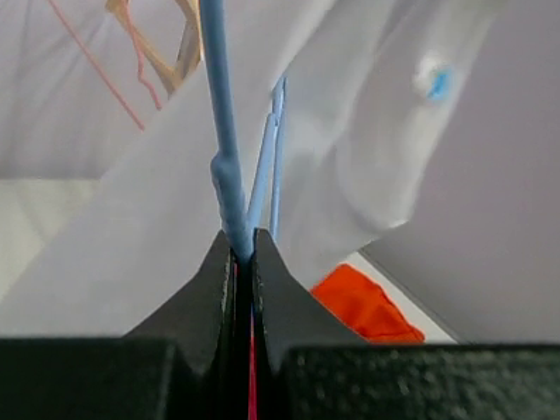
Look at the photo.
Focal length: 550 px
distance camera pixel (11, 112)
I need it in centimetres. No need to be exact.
Roughly 87 cm from the viewpoint.
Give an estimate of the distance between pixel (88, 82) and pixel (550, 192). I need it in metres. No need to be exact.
Close to 0.80 m.
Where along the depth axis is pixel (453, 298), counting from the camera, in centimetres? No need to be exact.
Its depth is about 109 cm.
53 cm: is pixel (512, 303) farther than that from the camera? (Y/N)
Y
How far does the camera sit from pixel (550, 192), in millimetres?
Its depth is about 937 mm.
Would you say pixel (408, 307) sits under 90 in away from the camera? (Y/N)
Y
